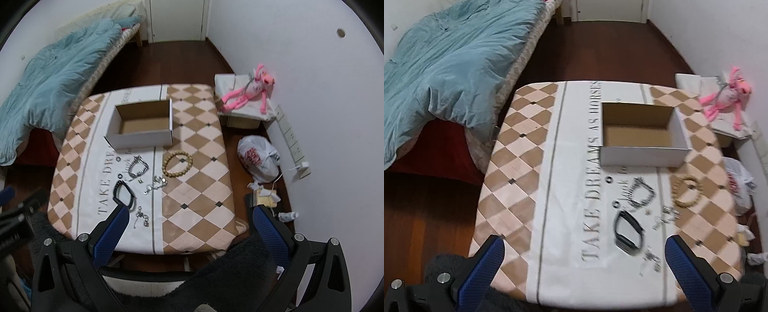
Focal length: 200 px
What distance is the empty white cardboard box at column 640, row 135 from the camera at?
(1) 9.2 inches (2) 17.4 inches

2

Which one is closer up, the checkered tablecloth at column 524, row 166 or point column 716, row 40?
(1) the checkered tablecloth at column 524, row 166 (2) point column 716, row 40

1

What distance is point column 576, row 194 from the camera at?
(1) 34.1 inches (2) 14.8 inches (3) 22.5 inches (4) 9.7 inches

2

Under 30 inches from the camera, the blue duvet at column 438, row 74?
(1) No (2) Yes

2

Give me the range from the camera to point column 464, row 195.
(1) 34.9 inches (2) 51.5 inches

1

